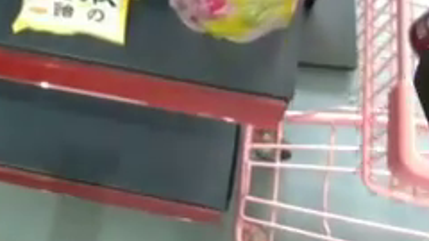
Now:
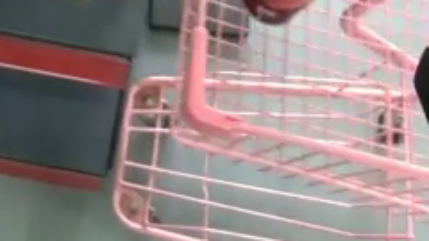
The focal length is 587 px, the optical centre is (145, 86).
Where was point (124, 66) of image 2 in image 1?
[278, 108]
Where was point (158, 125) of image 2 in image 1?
[277, 160]
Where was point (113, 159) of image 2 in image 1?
[232, 194]
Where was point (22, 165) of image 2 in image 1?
[144, 198]
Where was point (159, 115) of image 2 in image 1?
[278, 149]
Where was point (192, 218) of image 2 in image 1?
out of view
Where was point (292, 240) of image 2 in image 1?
out of view
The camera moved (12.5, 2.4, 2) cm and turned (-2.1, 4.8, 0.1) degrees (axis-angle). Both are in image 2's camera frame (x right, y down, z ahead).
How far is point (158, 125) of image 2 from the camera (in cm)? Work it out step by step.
Match in image 1: (277, 160)
Lens distortion: small
Without the rotation = (277, 160) rotated by (2.1, -4.8, -0.1) degrees = (226, 137)
Shift in x = 226 - 158 = 68 px
Pixels from centre = 226 - 145 = 81 px
Depth = (focal length · move right - pixels from centre · move ahead) / shift = (587 · 12.5 - 81 · 2) / 68 = (7337.5 - 162) / 68 = 7175.5 / 68 = 105.5 cm
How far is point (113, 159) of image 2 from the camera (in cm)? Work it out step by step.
Match in image 1: (232, 194)
Lens distortion: small
Without the rotation = (232, 194) rotated by (2.1, -4.8, -0.1) degrees = (182, 171)
Shift in x = 182 - 113 = 69 px
Pixels from centre = 182 - 145 = 37 px
Depth = (focal length · move right - pixels from centre · move ahead) / shift = (587 · 12.5 - 37 · 2) / 69 = (7337.5 - 74) / 69 = 7263.5 / 69 = 105.3 cm
